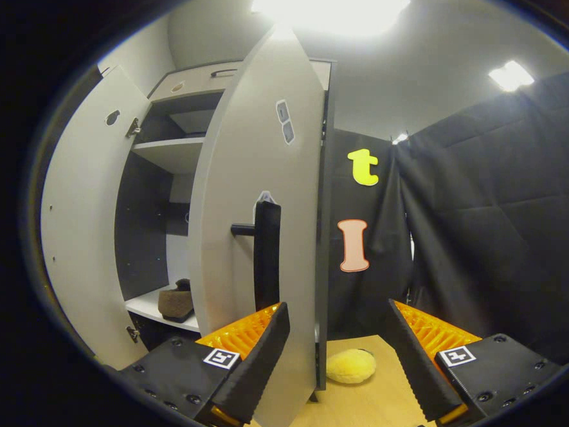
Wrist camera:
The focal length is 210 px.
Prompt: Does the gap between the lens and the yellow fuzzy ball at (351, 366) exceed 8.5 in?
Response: Yes.

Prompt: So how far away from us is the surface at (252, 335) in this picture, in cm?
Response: 10.0 cm or so.

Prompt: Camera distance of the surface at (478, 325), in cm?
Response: Roughly 44.3 cm.

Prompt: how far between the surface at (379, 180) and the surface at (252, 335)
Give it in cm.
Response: Close to 140.0 cm.

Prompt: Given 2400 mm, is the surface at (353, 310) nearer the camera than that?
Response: Yes.

